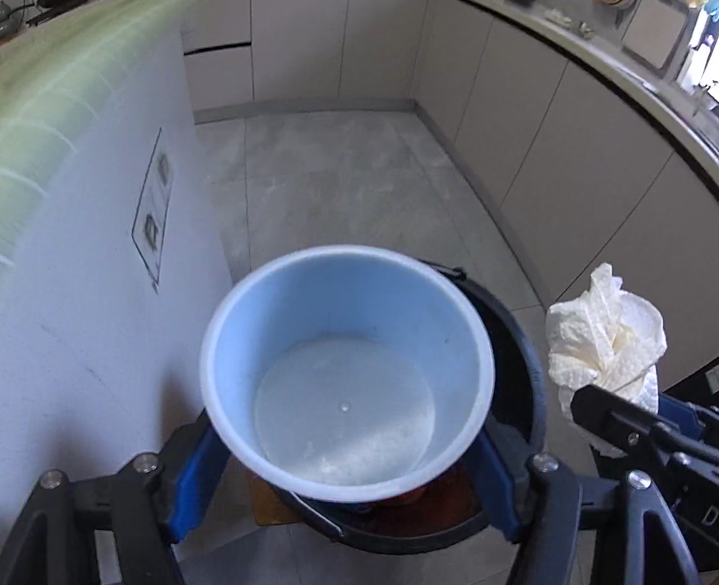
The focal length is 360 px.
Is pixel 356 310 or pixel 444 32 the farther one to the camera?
pixel 444 32

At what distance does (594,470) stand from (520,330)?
1002 mm

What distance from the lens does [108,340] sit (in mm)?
194

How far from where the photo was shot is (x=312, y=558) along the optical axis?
2.177 ft

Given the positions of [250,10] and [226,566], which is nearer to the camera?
[226,566]

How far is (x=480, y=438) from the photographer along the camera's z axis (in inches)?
3.47

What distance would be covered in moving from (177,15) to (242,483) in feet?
2.04

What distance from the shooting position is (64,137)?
0.304 ft

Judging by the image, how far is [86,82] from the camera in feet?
0.37

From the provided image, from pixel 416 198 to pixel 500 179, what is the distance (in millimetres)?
357

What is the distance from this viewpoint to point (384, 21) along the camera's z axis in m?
1.33

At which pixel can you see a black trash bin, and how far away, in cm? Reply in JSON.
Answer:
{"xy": [516, 368], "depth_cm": 29.5}

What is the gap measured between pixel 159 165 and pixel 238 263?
0.79m

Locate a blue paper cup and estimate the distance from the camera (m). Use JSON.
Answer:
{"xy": [347, 368], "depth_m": 0.134}

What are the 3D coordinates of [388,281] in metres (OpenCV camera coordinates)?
(0.010, -0.004, 0.125)

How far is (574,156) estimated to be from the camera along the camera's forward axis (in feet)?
2.86

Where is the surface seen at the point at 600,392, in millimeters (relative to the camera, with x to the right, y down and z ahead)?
(103, 41, 121)

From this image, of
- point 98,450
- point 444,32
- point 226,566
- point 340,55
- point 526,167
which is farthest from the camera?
point 340,55

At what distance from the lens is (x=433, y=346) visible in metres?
0.12

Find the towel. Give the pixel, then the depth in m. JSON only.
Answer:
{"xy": [609, 340], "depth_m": 0.142}
